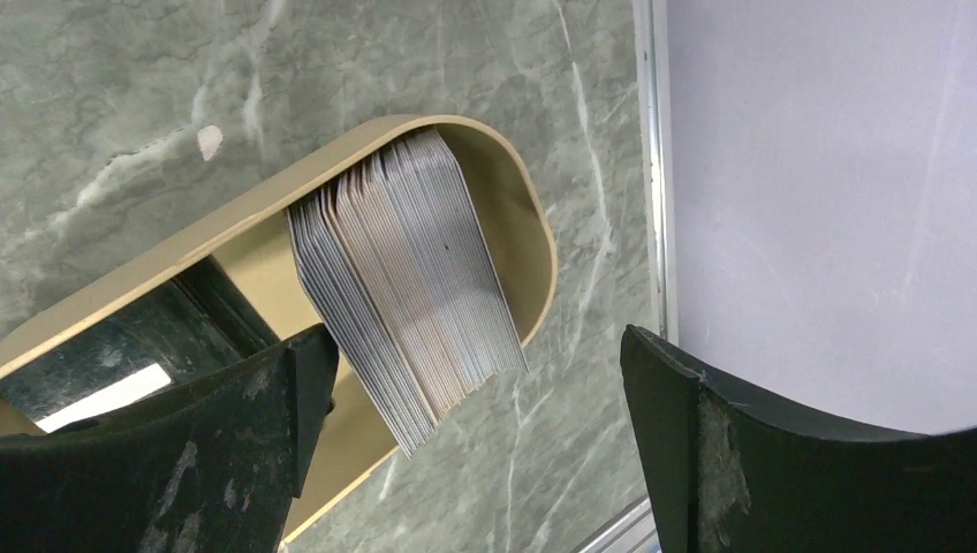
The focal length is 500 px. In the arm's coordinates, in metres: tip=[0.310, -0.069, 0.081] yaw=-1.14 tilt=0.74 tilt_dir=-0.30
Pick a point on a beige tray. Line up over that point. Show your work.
Beige tray: pixel (259, 250)
Spot straight below the gripper: (452, 316)
Error right in the image ≈ -0.049 m
Error up in the image ≈ 0.016 m
Image right, in the arm's axes = (cos(yaw), sin(yaw)) = (cos(-1.14), sin(-1.14)) = (0.418, -0.909)
Image up, in the arm's axes = (-sin(yaw), cos(yaw)) = (0.909, 0.418)
Move = error right × image right + error up × image up = -0.049 × (0.418, -0.909) + 0.016 × (0.909, 0.418) = (-0.006, 0.051) m
Target = tip + move = (0.310, -0.069) + (-0.006, 0.051) = (0.304, -0.018) m
Length of the move = √((-0.006)² + 0.051²) = 0.051 m
Lined up before moving (within 0.02 m)? 0.051 ≥ 0.02, so no
